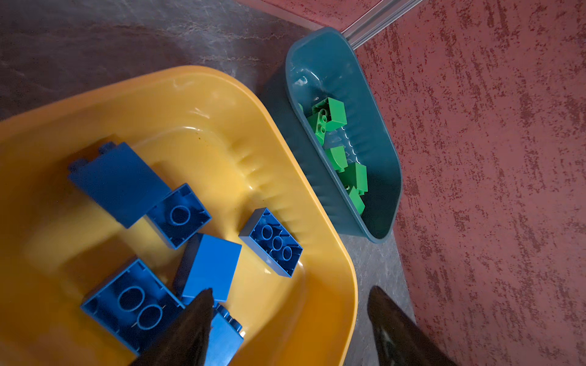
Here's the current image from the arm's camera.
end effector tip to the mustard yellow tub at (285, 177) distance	11 centimetres.
